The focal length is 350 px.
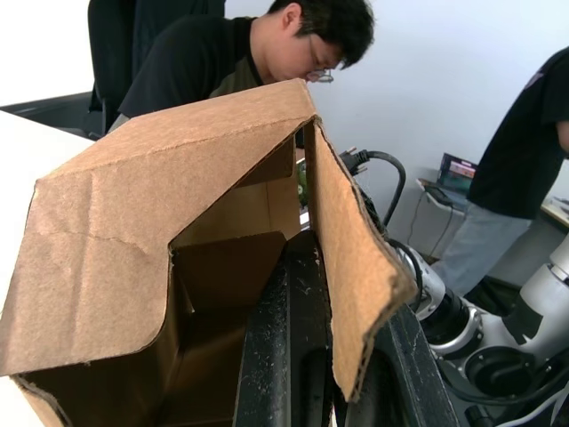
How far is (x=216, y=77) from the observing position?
0.87m

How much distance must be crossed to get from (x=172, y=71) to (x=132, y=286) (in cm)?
84.8

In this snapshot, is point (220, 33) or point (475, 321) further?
point (220, 33)

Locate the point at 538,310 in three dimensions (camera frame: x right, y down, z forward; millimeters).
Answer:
(239, 95, 328)

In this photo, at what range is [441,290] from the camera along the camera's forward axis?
34.0 centimetres

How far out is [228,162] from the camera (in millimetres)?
70

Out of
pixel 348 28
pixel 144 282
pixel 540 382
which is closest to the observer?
pixel 144 282

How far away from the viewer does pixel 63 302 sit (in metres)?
0.06

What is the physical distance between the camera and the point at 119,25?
92.0 cm

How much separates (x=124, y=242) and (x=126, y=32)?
107.1cm

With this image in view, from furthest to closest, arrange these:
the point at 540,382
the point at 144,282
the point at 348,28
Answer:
the point at 348,28 → the point at 540,382 → the point at 144,282

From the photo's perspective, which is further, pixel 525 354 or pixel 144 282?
pixel 525 354

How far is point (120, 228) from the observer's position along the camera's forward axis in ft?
0.22

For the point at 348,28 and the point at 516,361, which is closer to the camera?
the point at 516,361

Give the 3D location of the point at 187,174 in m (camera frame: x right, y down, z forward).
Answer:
(-0.020, -0.007, 0.071)

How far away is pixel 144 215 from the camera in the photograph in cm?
6.8

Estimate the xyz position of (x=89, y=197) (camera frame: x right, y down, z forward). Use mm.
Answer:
(-41, -3, 73)

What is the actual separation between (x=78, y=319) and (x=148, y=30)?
1.06m

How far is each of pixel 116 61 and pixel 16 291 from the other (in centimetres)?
105.4

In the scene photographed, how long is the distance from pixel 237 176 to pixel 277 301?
25 millimetres

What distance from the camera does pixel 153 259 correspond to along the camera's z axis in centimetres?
6.4

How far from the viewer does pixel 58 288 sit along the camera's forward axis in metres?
0.06

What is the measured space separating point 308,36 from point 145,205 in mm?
906
